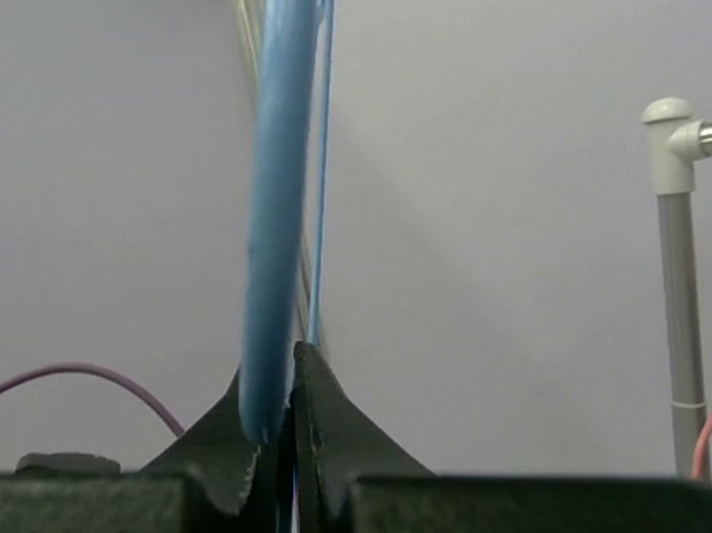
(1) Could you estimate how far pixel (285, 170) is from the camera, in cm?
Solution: I'd estimate 7.8 centimetres.
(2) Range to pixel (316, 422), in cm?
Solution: It's about 9.6 centimetres away.
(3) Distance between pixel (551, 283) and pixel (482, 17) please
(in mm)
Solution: Looks like 309 millimetres.
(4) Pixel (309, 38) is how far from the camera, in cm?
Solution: Pixel (309, 38) sits about 7.8 centimetres away.
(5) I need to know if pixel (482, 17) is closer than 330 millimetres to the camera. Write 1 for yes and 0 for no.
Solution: 0
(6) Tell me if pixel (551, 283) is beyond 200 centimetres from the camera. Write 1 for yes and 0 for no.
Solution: 0
